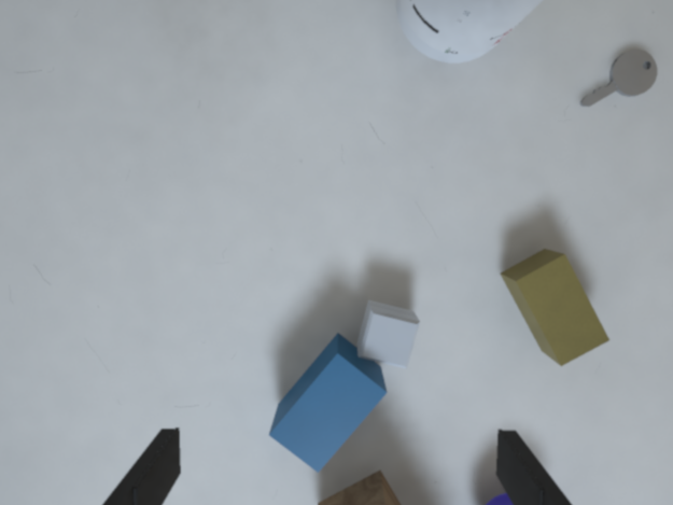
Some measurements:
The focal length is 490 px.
1. How far apart are the cube at x=388, y=334 and the key at x=627, y=76 in real space, point to point?
around 172 mm
2. camera to the key at x=627, y=76 distance pls
around 242 mm
3. How far away does the cube at x=388, y=334 sit from the point where this was shot?
around 236 mm
4. How far does the spot at pixel x=330, y=122 lie from the point of view of this shot?
around 248 mm
